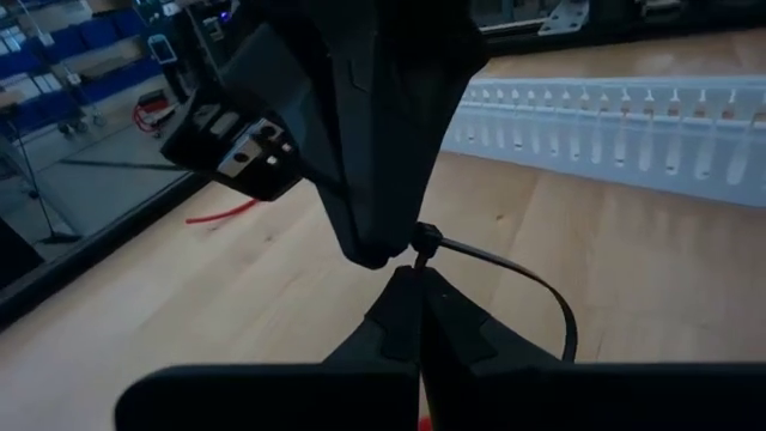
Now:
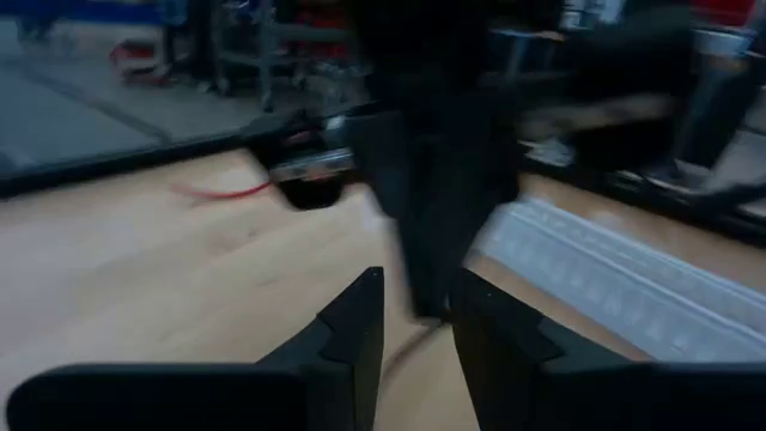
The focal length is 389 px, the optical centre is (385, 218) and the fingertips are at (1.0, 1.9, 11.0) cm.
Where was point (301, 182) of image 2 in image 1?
[257, 171]
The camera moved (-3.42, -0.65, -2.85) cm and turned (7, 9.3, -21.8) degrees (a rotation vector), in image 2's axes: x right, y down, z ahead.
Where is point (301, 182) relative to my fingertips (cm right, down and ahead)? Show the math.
Same point in image 1: (257, 171)
Lens distortion: small
With the camera's turn undone = (257, 171) rotated by (-7, -9.3, 21.8) degrees = (206, 158)
Disparity in x = 206 − 301 = -95 px
Pixels from centre = 206 − 385 = -179 px
Depth = (focal length × move right − pixels from centre × move ahead) / disparity = (389 × (-3.42) − (-179) × (-2.85)) / (-95) = (-1330.38 − 510.15) / (-95) = -1840.53 / (-95) = 19.4 cm
Right of the camera = (x − centre x) × depth / focal length = (301 − 385) × 19.4 / 389 = -4.2 cm
Down from the camera = (y − centre y) × depth / focal length = (182 − 218) × 19.4 / 389 = -1.8 cm
From the fingertips = (right, down, depth) − fingertips = (-4.2, -1.8, 19.4) − (1.0, 1.9, 11.0) = (-5.2, -3.7, 8.4) cm
Between the fingers? no
